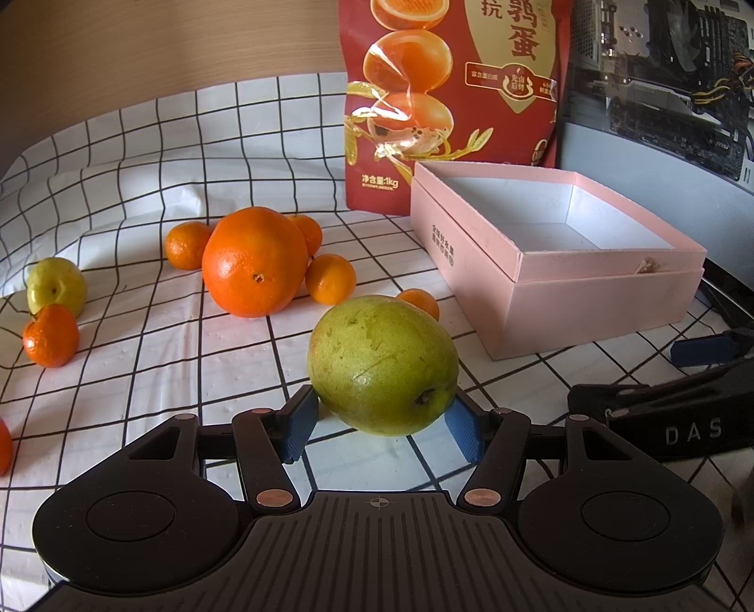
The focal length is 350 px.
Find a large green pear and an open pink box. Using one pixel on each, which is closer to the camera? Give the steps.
Large green pear: pixel (382, 365), depth ≈ 11.3 cm
Open pink box: pixel (594, 301), depth ≈ 17.7 cm
Compare the depths: 11.3 < 17.7
Answer: large green pear
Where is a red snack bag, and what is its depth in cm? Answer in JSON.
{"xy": [448, 94], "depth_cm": 29.1}
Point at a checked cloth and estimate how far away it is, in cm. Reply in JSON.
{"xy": [142, 377], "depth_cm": 17.5}
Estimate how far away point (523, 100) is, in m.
0.296
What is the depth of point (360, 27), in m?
0.261
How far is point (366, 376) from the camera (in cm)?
11.3
